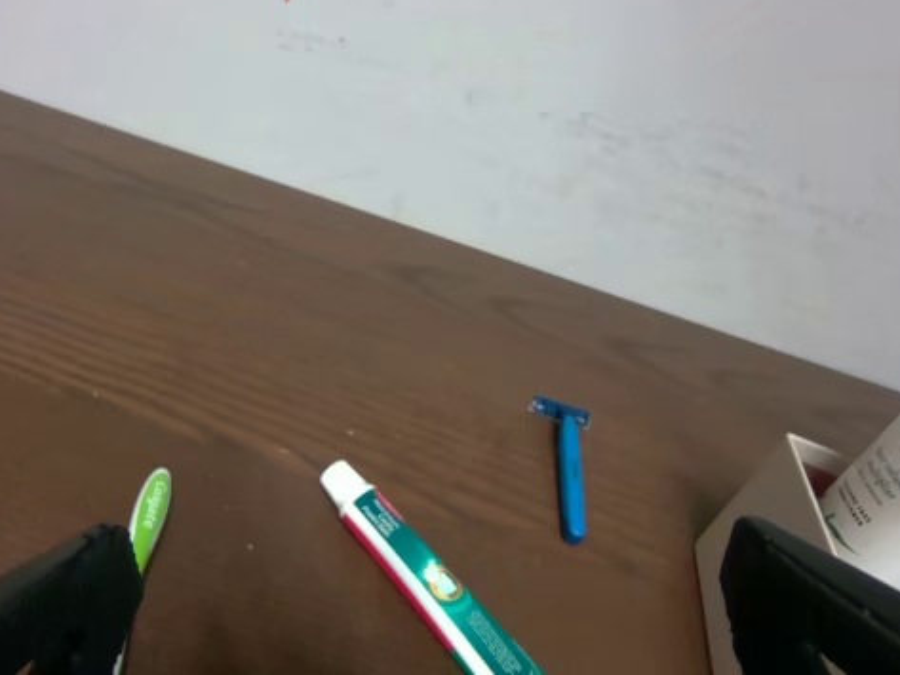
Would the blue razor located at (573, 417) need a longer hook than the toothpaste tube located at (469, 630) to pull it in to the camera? Yes.
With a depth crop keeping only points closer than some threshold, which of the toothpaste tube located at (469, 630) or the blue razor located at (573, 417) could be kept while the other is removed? The toothpaste tube.
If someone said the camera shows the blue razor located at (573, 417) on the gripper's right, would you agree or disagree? Agree.
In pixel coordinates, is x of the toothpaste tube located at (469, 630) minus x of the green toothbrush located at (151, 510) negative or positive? Positive.
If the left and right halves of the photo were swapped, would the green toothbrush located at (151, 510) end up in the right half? Yes.
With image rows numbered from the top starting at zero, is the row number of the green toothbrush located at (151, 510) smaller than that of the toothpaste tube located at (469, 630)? Yes.
